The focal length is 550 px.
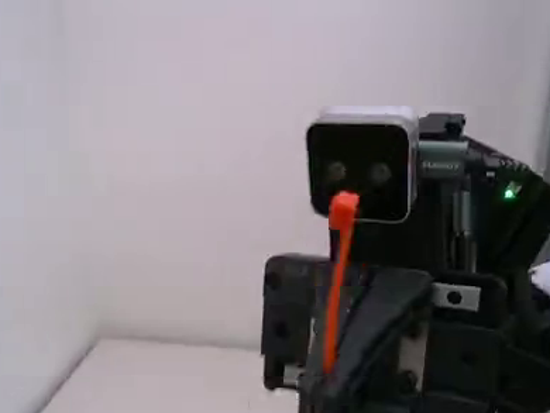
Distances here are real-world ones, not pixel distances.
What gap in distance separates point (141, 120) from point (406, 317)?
809 mm

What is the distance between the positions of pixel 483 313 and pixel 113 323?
945 mm

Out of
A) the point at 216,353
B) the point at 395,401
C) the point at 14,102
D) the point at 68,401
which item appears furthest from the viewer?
the point at 216,353

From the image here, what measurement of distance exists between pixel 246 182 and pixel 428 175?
28.98 inches

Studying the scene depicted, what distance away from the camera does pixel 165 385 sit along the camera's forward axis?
2.992ft

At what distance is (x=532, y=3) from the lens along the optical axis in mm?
828

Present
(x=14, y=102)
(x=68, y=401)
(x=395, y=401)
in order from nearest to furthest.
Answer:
(x=395, y=401) → (x=14, y=102) → (x=68, y=401)

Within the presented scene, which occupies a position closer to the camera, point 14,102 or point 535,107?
point 14,102

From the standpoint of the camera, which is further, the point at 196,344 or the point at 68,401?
the point at 196,344

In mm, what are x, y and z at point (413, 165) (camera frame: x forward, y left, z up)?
(218, -55, 16)

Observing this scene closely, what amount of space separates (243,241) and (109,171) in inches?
10.33

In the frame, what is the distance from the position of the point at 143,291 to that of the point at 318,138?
0.871 m

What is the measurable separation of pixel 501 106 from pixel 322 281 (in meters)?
0.757

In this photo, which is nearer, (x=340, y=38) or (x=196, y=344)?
(x=340, y=38)

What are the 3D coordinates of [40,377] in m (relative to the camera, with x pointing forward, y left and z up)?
(0.862, 0.374, -0.272)

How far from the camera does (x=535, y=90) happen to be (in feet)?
2.823

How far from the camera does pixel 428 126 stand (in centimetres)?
22.9

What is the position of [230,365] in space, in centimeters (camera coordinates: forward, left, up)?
(97.6, 8.0, -28.7)

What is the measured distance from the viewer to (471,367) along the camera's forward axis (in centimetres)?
21.3

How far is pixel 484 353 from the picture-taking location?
212mm

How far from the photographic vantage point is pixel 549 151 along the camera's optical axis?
2.799 feet

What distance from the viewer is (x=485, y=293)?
222 millimetres

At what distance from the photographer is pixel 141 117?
36.73 inches
